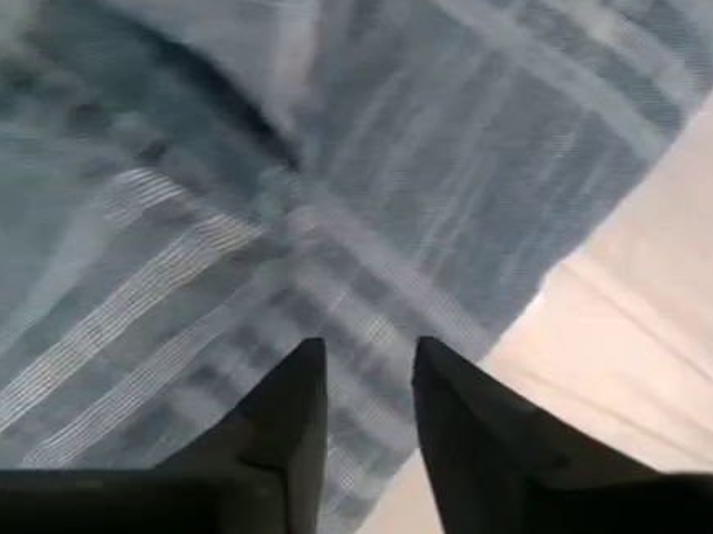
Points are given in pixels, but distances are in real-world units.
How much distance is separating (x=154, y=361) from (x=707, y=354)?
18.3cm

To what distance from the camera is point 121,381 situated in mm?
141

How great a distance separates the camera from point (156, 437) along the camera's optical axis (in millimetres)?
148

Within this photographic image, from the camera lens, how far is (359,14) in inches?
6.06

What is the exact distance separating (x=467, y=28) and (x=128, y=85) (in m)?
0.098

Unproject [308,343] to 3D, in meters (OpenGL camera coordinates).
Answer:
(-0.009, -0.014, -0.101)

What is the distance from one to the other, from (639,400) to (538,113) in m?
0.106

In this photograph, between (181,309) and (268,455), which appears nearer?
(268,455)

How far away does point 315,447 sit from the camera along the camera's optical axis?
0.080 metres

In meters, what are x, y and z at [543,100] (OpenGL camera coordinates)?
(0.052, 0.046, -0.154)

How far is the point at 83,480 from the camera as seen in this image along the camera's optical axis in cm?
3.4

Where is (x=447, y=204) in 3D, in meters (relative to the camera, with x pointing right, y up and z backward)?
(0.025, 0.018, -0.155)

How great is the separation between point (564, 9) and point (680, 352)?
12.1 cm

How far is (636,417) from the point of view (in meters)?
0.190

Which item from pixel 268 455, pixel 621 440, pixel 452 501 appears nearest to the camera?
pixel 268 455

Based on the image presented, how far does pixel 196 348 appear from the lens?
0.480 ft

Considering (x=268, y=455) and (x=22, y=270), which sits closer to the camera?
(x=268, y=455)

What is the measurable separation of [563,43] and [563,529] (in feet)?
0.450

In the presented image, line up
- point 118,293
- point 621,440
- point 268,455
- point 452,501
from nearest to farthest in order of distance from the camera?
1. point 268,455
2. point 452,501
3. point 118,293
4. point 621,440

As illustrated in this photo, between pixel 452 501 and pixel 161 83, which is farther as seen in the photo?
pixel 161 83

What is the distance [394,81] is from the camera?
155mm

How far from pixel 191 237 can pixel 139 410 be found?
0.051m

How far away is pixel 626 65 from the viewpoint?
0.505ft
